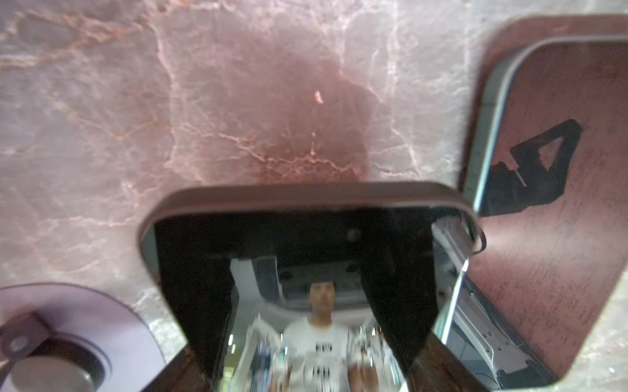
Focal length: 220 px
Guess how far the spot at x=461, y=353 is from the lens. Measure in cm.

10.5 centimeters

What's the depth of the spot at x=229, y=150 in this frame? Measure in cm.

7.5 centimeters

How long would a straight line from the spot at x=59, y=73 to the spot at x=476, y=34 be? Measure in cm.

12.7 centimeters

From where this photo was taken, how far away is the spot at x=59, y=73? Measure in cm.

6.6 centimeters

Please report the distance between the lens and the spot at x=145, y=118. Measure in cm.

7.1 centimeters

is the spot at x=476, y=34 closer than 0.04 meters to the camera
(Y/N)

N

